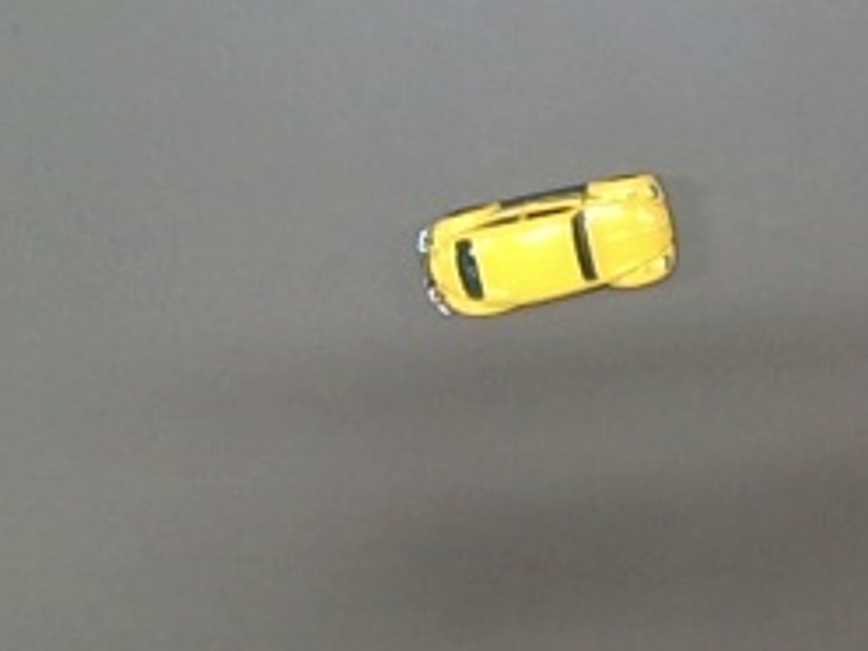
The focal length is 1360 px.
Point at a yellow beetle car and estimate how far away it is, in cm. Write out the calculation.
Pixel: (551, 250)
Edges: (424, 272), (675, 223)
Apparent size = sqrt((675 - 424)^2 + (272 - 223)^2) = 256 px
Actual size ≈ 11.0 cm
Depth = focal length * actual size / apparent size = 1360 * 11.0 / 256 = 58.4 cm
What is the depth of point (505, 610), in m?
0.639
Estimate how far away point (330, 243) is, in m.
0.602
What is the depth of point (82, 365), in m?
0.614
